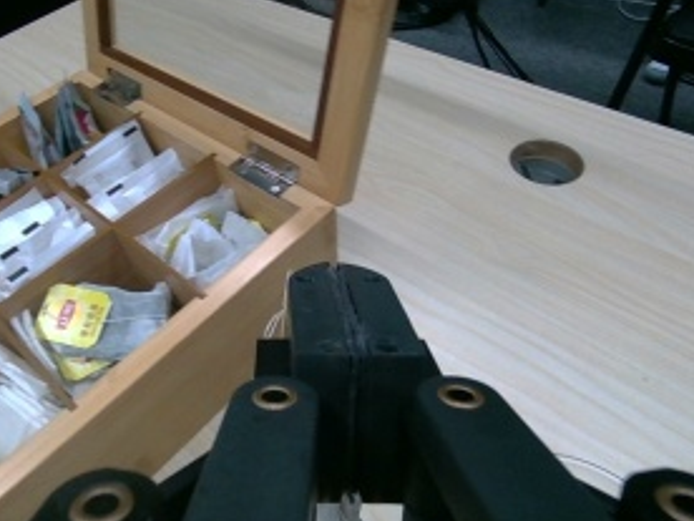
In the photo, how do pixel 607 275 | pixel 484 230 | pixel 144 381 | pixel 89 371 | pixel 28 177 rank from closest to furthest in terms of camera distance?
pixel 144 381
pixel 89 371
pixel 28 177
pixel 607 275
pixel 484 230

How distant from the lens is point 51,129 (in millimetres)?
346

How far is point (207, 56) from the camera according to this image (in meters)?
0.314

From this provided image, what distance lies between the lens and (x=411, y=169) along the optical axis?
403 millimetres

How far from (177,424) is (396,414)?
0.201 meters

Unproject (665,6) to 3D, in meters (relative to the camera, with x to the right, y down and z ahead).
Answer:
(0.519, -0.417, 0.966)

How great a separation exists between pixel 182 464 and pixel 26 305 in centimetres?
10.7

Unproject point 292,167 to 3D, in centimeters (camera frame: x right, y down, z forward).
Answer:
(-2.9, -4.8, 28.3)

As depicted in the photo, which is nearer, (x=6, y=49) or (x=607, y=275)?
(x=607, y=275)

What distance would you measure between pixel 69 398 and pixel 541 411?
0.724 feet

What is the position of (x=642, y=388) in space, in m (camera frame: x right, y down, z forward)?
(0.147, 0.065, 0.290)

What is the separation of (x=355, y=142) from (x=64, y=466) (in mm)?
186

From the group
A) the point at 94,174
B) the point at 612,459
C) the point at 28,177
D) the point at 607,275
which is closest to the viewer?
the point at 612,459

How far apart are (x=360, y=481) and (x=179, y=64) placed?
12.10 inches

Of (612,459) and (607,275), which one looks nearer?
(612,459)

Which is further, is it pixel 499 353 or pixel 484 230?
pixel 484 230

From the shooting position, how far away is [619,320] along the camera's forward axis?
31.8 centimetres

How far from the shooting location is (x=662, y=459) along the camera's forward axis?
0.875 ft

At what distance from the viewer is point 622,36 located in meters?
1.712

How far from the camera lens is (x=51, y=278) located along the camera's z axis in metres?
0.248

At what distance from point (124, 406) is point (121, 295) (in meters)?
0.059

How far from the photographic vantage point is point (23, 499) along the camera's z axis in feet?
0.622

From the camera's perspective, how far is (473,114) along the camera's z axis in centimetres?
44.5
